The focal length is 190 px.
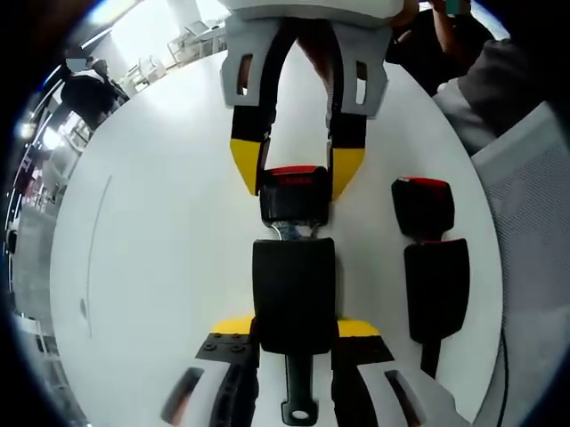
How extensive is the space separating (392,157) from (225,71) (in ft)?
0.512

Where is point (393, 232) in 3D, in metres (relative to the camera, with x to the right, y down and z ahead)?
(0.078, 0.004, 0.133)

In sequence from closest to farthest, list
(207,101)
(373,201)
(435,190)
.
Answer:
(435,190), (373,201), (207,101)

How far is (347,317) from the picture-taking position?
118 mm

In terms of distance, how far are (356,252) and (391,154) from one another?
10.3 centimetres

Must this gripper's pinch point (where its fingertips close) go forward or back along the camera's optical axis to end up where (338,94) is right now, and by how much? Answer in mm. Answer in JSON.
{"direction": "back", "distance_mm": 33}

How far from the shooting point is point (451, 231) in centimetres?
12.7

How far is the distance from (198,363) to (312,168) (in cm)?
13.0

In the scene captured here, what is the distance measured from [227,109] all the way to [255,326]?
236mm

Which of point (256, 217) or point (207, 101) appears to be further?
point (207, 101)

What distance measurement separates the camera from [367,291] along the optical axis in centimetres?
12.3

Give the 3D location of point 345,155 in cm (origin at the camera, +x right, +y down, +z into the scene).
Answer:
(3.2, -4.4, 10.6)

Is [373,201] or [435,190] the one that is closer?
[435,190]

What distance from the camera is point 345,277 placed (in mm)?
127

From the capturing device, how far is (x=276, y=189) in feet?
0.419

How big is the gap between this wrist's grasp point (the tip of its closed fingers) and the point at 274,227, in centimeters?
6.2

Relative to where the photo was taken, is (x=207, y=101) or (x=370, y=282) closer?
(x=370, y=282)

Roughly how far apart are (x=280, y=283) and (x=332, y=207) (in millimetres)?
73

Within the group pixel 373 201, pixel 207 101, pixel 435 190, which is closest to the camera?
pixel 435 190

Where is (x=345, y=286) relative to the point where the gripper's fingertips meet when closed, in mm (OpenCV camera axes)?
(33, -16, 10)

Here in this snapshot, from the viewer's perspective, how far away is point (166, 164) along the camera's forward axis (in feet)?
0.585

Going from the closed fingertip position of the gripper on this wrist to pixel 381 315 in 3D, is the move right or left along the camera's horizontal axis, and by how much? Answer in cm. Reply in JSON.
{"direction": "right", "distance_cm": 6.1}

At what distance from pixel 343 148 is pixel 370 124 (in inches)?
4.01

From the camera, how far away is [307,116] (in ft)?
0.579

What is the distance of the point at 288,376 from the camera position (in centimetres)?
9.8

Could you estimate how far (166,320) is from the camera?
0.126 m

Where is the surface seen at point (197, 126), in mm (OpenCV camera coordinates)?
(-122, -127, 192)
